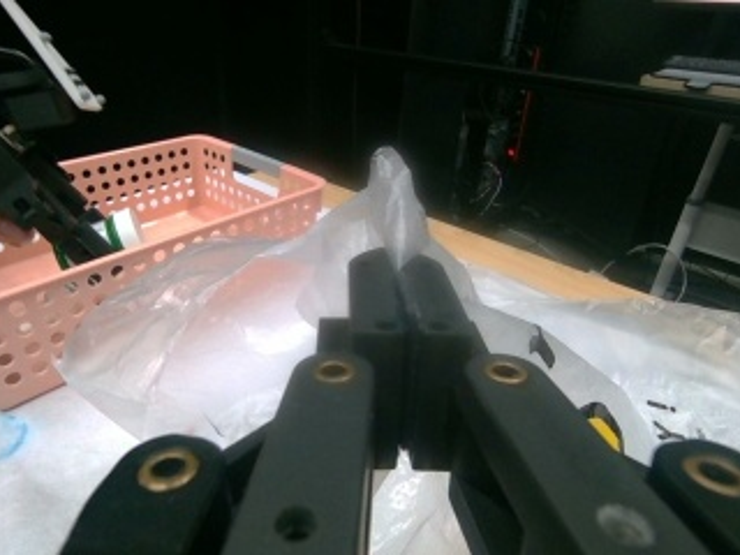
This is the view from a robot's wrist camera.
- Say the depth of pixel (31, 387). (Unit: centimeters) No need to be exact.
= 30
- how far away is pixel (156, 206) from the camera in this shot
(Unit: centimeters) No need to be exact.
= 53
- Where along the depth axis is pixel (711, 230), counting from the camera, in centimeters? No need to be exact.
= 143
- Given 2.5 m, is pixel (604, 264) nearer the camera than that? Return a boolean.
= True
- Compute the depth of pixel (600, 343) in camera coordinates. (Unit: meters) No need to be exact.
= 0.31
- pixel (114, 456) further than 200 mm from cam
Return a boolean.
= True
